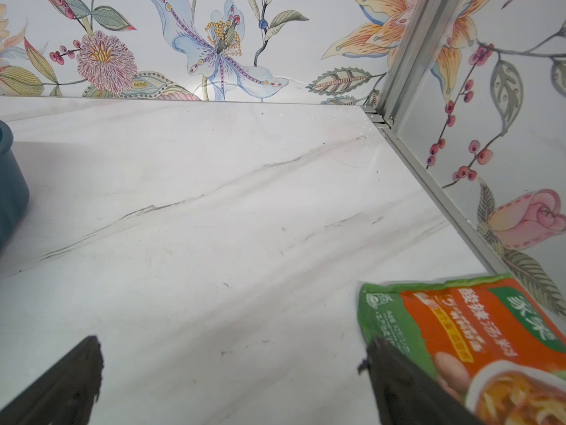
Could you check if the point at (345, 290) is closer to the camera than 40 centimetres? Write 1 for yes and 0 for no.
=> 1
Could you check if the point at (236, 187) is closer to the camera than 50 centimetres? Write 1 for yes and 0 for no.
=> 1
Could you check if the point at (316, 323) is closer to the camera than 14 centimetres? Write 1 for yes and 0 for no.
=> 0
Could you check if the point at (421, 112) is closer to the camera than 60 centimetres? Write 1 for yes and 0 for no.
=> 1
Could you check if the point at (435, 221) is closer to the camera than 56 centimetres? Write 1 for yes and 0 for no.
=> 1
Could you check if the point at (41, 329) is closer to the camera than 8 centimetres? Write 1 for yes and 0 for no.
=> 0
